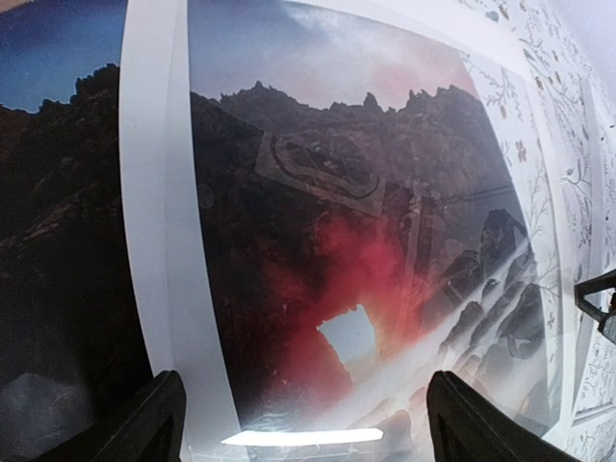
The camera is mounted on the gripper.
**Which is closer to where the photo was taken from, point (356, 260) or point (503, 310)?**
Point (356, 260).

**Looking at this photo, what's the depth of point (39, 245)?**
81 millimeters.

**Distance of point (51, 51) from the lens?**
83 millimeters.

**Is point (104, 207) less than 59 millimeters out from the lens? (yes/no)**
No.

